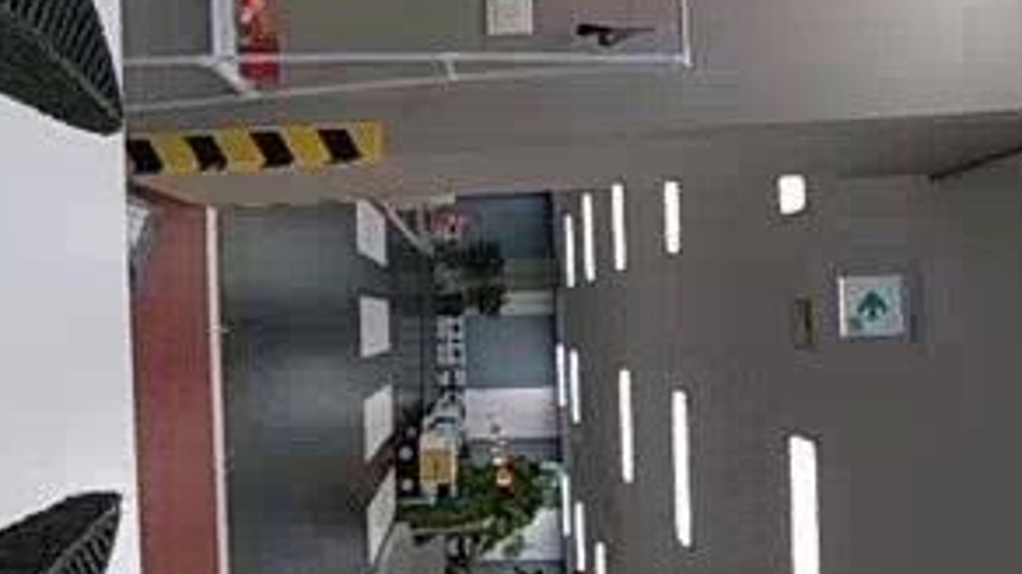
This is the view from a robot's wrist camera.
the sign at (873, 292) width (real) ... 22.7 cm
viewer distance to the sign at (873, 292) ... 281.3 cm
